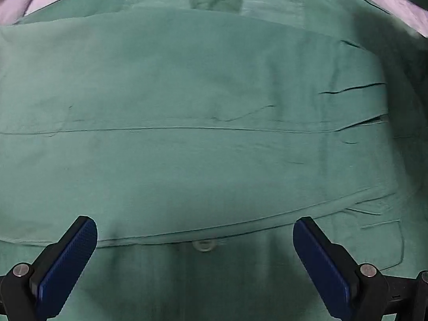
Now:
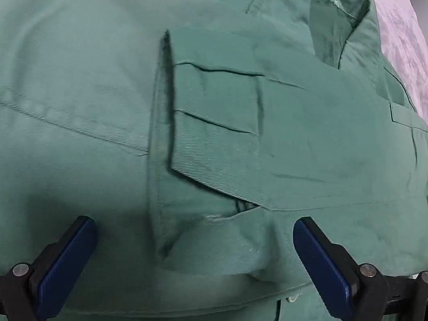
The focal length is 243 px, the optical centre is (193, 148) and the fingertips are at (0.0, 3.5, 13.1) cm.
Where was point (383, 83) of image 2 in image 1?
out of view
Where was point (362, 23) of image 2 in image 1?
out of view
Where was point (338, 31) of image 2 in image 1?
out of view
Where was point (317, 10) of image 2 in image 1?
out of view
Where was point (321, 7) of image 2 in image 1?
out of view
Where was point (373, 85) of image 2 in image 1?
[298, 4]
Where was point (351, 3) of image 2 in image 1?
out of view
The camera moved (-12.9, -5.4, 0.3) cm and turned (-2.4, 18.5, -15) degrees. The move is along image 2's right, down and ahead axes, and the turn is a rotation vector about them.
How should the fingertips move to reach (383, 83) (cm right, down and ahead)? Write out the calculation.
In image 1: out of view, so can't triangulate
Depth ≈ 21.4 cm
Right of the camera ≈ 22.3 cm
Down from the camera ≈ -7.6 cm
From the fingertips = (right, down, depth) − fingertips = (22.3, -7.6, 21.4) − (0.0, 3.5, 13.1) = (22.3, -11.1, 8.3) cm
Between the fingers? no
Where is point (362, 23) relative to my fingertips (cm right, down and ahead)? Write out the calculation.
In image 1: out of view, so can't triangulate
Depth ≈ 19.0 cm
Right of the camera ≈ 18.3 cm
Down from the camera ≈ -13.5 cm
From the fingertips = (right, down, depth) − fingertips = (18.3, -13.5, 19.0) − (0.0, 3.5, 13.1) = (18.3, -17.0, 5.9) cm
Between the fingers? no
